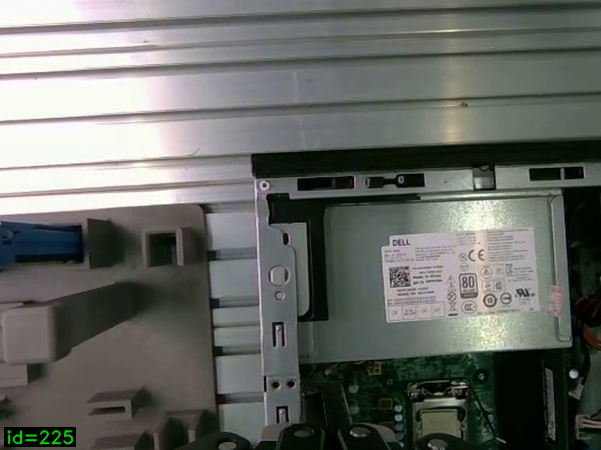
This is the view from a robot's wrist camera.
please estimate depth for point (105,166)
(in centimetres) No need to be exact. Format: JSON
{"value_cm": 38}

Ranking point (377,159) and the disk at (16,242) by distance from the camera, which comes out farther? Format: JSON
{"value": "disk at (16,242)"}

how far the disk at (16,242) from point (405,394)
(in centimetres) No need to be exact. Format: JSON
{"value_cm": 29}

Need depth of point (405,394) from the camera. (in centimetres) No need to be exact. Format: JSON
{"value_cm": 36}

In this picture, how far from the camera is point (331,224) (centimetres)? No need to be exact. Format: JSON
{"value_cm": 22}

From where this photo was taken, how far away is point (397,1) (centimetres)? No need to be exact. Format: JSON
{"value_cm": 39}

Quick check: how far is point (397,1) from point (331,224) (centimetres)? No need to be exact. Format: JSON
{"value_cm": 27}

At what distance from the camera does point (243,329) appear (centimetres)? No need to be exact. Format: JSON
{"value_cm": 38}

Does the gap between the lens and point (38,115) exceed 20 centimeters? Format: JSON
{"value": true}

